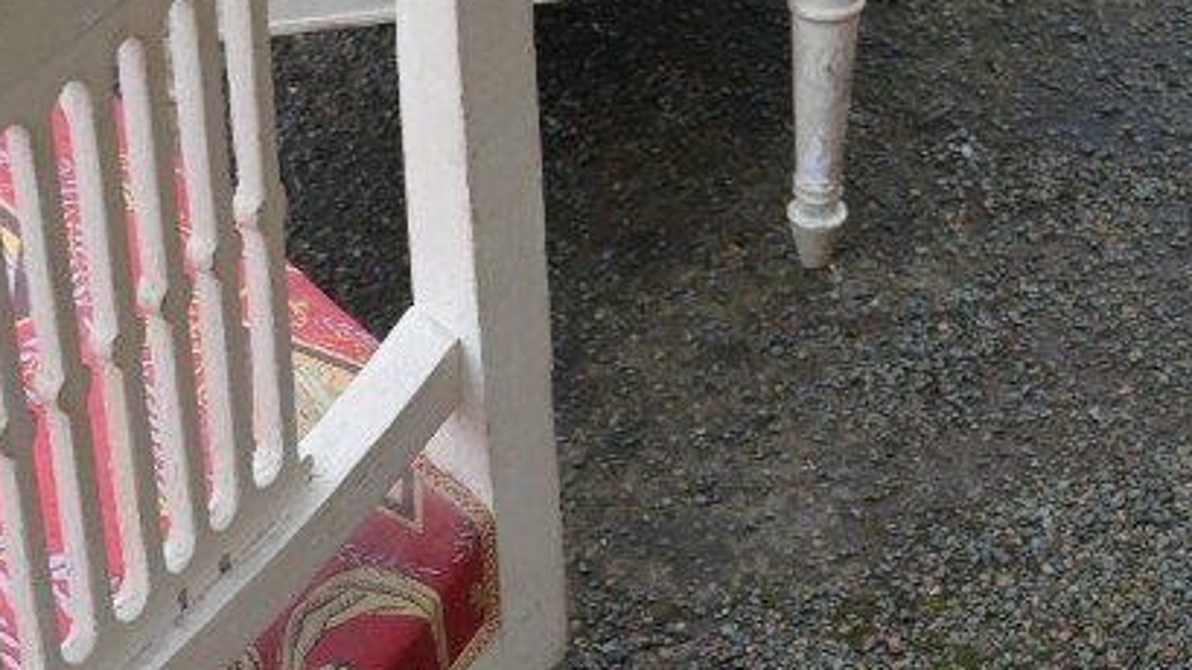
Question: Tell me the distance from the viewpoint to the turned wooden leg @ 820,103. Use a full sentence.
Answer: As far as I can tell, the turned wooden leg @ 820,103 is 3.03m from the camera.

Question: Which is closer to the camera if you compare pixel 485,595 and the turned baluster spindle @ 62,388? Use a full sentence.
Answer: From the camera's viewpoint, the closer of pixel 485,595 and the turned baluster spindle @ 62,388 is the turned baluster spindle @ 62,388.

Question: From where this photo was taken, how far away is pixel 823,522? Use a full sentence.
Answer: Pixel 823,522 sits 2.95m from the camera.

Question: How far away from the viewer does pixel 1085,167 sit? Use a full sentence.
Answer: As far as I can tell, pixel 1085,167 is 3.20m from the camera.

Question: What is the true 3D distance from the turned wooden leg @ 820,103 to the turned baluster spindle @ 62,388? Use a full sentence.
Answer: The turned wooden leg @ 820,103 and the turned baluster spindle @ 62,388 are 1.13m apart.

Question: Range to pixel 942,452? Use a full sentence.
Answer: Pixel 942,452 has a depth from the camera of 3.00m.

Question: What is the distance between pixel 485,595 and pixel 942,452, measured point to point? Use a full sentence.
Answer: The real-world distance between pixel 485,595 and pixel 942,452 is approximately 0.71m.

